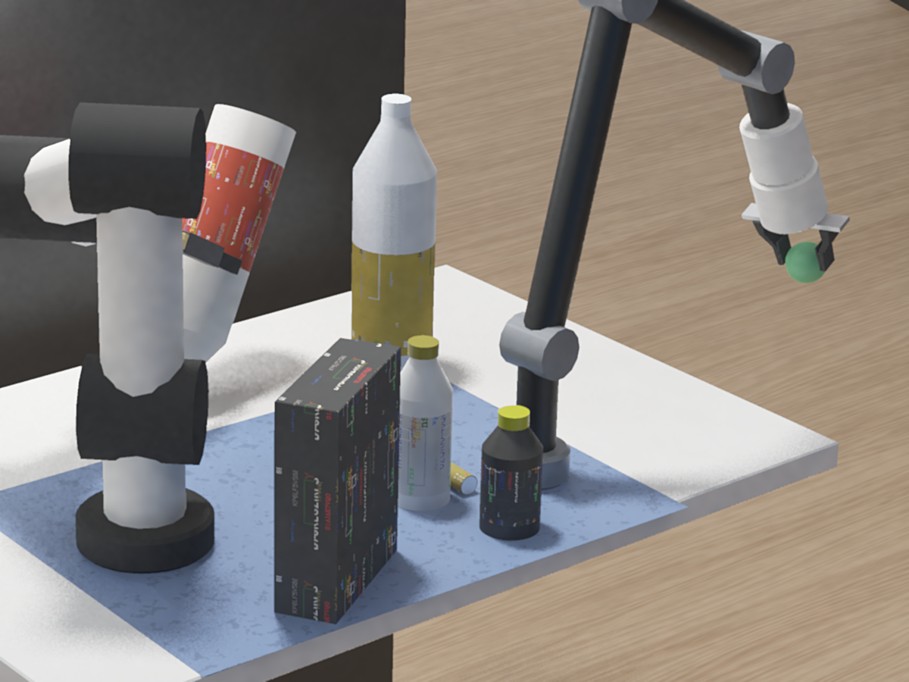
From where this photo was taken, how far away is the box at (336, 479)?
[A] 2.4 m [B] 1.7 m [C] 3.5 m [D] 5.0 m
[A]
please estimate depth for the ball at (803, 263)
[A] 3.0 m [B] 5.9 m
[A]
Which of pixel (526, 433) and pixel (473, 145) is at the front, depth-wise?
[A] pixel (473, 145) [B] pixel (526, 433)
[B]
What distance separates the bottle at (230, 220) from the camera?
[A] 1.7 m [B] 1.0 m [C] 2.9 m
[C]
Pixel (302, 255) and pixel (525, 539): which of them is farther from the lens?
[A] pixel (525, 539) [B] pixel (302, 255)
[B]
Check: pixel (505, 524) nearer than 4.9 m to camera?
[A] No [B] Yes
[B]
